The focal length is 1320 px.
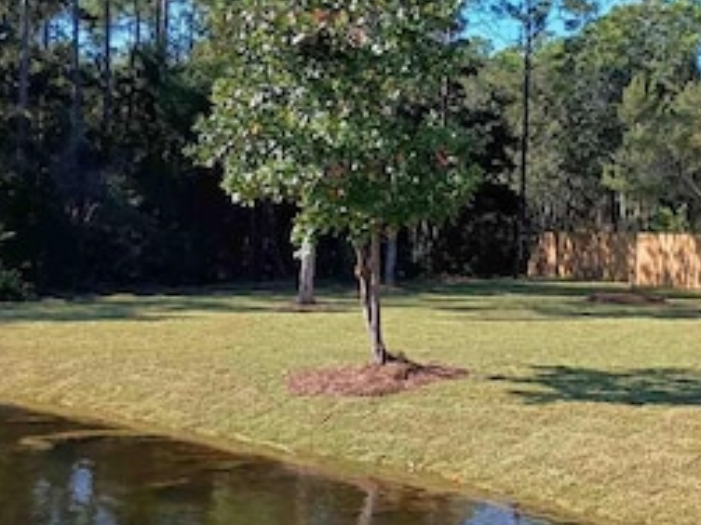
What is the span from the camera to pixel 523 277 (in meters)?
48.1

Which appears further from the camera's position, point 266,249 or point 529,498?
point 266,249

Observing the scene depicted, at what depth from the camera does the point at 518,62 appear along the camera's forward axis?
60691 mm

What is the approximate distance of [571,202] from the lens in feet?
181

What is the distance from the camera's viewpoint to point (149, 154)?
140ft

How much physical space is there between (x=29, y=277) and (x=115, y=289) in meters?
3.06

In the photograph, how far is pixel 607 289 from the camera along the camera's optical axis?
3855 centimetres

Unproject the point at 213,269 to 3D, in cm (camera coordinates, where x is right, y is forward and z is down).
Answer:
(-438, 4380, 21)

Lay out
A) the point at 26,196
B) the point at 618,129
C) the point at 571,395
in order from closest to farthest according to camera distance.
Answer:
the point at 571,395
the point at 26,196
the point at 618,129

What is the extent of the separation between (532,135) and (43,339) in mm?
35281

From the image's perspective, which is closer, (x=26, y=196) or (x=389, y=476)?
(x=389, y=476)

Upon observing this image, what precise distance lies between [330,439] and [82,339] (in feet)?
29.9

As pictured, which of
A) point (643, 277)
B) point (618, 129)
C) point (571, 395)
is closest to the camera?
point (571, 395)

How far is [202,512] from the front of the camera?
10465 millimetres

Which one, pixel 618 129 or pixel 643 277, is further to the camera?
pixel 618 129

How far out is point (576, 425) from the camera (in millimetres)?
12271

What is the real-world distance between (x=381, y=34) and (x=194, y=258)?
92.5ft

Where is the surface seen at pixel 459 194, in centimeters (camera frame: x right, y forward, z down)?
(124, 1490, -78)

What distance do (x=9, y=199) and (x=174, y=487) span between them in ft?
84.2

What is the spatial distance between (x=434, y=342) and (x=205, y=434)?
6.33 m

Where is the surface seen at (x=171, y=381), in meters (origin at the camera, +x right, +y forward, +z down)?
(-2.17, 16.71, 1.46)

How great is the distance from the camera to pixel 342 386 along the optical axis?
15026mm

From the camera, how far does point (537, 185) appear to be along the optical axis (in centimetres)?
5416
